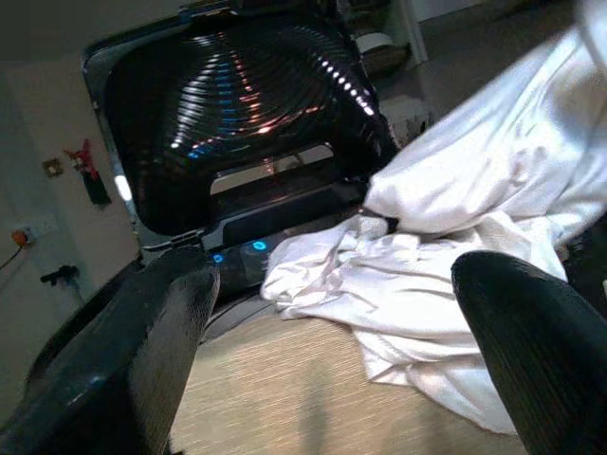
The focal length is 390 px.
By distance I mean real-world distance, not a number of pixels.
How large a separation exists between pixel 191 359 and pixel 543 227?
0.266 meters

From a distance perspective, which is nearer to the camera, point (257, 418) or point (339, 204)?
point (257, 418)

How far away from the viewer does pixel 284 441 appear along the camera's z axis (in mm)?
279

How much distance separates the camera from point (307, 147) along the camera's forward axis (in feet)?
2.218

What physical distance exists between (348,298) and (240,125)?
45.0cm

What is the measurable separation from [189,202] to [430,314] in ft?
1.647

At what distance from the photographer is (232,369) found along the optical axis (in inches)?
10.99

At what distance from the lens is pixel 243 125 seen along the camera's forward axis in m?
0.645

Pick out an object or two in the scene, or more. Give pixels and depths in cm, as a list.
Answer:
- ribbed lid underside (248, 105): 64.9 cm

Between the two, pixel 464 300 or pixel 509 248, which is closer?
pixel 464 300

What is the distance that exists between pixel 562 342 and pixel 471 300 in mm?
30

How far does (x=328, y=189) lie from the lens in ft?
2.342

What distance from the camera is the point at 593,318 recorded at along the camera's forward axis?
0.064 m

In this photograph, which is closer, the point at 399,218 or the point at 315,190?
the point at 399,218

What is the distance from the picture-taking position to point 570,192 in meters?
0.264

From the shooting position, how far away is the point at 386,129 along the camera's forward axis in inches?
28.08

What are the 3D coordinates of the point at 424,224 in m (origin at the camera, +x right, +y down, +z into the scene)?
(0.083, -0.005, 0.268)

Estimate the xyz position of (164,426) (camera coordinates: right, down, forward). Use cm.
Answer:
(-2.7, 3.8, 7.5)
